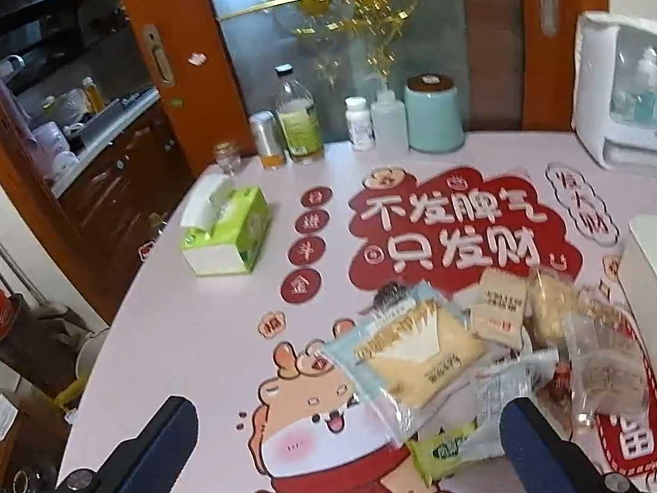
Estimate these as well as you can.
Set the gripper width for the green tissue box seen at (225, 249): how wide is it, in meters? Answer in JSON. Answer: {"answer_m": 0.087}
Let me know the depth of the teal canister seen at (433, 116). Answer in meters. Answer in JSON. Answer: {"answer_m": 0.610}
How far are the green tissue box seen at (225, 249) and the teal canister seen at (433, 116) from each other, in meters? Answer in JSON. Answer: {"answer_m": 0.428}
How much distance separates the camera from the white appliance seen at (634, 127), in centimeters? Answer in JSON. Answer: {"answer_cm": 46.5}
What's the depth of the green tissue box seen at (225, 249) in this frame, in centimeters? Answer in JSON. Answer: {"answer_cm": 50.1}
